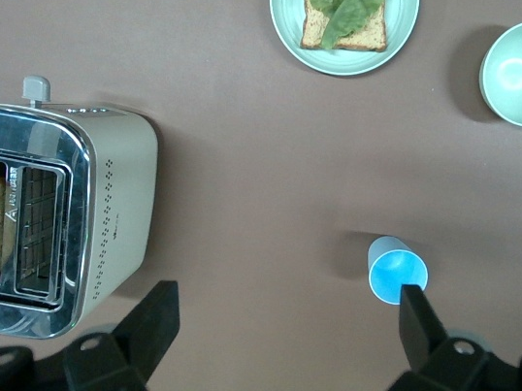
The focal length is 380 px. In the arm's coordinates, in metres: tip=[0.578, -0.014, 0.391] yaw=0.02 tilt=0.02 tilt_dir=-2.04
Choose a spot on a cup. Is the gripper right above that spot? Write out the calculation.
Cup: at (395, 267)
Going straight down, the gripper lands at: (309, 175)
Offset right in the image ≈ 0.123 m
Offset up in the image ≈ -0.137 m
Image right, in the arm's axes = (cos(yaw), sin(yaw)) = (cos(0.02), sin(0.02)) = (1.000, 0.020)
Image up, in the arm's axes = (-sin(yaw), cos(yaw)) = (-0.020, 1.000)
Move = offset right * image right + offset up * image up = 0.123 * (1.000, 0.020) + (-0.137) * (-0.020, 1.000) = (0.126, -0.135) m
Target = tip + move = (0.578, -0.014) + (0.126, -0.135) = (0.704, -0.149) m
Length of the move = sqrt(0.126^2 + (-0.135)^2) = 0.185 m
Lined up (within 0.02 m)? 0.185 >= 0.02, so no
